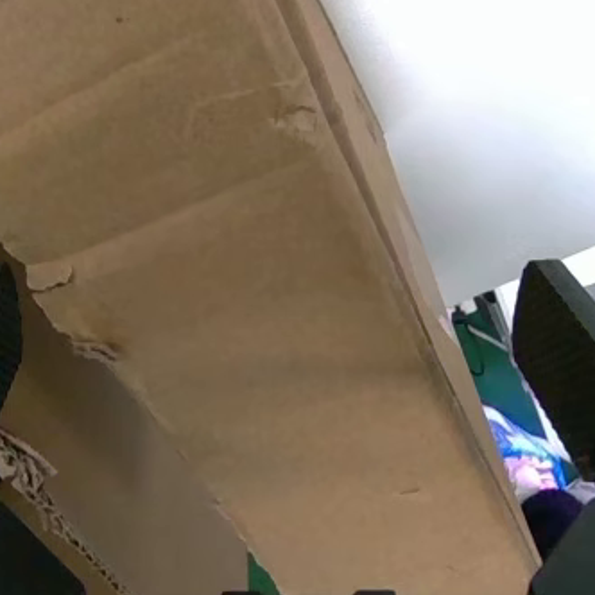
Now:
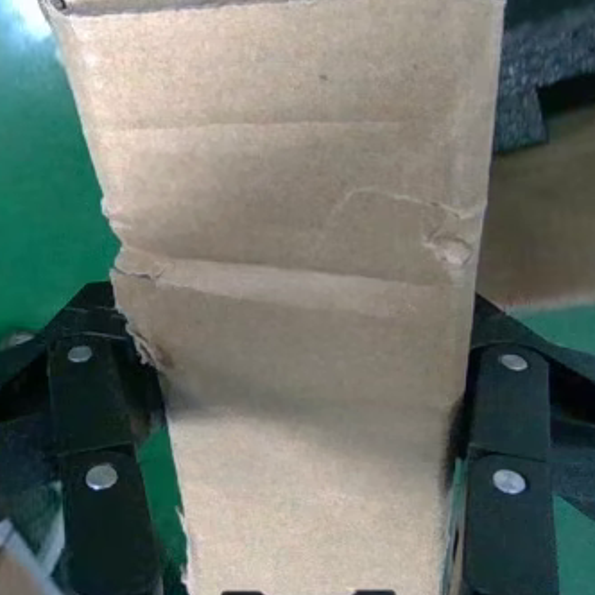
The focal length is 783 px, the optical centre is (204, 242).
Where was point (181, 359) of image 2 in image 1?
moved
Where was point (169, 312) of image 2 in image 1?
moved
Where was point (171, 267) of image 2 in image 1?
moved
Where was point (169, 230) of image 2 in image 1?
moved
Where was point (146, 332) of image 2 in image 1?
moved
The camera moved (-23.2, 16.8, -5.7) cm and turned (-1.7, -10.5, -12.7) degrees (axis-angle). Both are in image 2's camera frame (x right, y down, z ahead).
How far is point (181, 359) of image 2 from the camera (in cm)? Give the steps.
Match in image 1: it moved, so can't triangulate
Depth ~ 13.0 cm
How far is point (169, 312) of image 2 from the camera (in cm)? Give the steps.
Match in image 1: it moved, so can't triangulate
Depth ~ 12.6 cm
